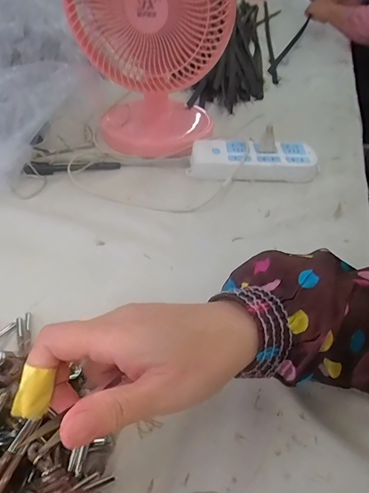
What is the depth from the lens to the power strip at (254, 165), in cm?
54.6
